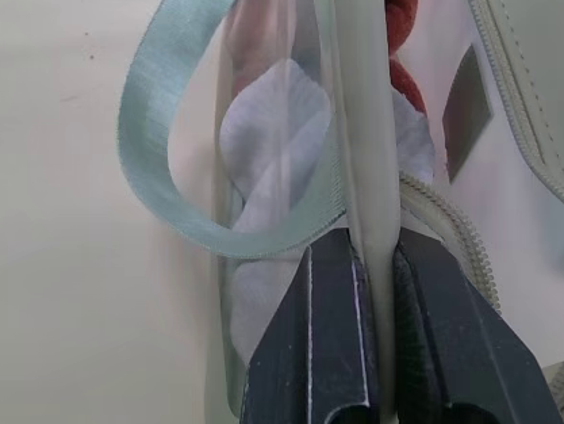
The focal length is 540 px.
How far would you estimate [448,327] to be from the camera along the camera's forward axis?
0.064 metres

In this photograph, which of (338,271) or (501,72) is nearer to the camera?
(338,271)

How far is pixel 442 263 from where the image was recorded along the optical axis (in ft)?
0.244

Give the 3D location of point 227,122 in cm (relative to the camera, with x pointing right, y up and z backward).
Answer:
(-2.2, 3.6, -21.9)

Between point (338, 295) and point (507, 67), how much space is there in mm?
71

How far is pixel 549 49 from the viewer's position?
11.3 cm

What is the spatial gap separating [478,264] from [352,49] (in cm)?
4.3

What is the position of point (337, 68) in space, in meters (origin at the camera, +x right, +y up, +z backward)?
(0.010, 0.025, -0.092)

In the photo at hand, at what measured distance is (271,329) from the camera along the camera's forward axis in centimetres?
6.9

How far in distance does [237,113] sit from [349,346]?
0.160 meters

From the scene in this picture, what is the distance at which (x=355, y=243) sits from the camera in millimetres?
81

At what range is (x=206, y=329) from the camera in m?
0.214

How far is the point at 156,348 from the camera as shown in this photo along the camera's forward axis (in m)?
0.205

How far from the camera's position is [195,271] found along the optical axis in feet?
0.736

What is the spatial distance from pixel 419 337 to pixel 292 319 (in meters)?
0.016

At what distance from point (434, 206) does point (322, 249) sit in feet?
0.088

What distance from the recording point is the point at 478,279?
0.090 meters

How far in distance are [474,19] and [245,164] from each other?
0.385 ft

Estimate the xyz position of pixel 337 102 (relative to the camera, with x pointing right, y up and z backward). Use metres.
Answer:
(0.009, 0.019, -0.091)
